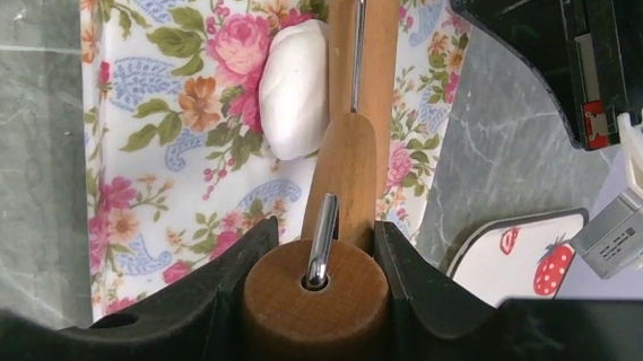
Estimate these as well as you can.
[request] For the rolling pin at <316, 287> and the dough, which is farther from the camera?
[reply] The dough.
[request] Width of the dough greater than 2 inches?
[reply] No.
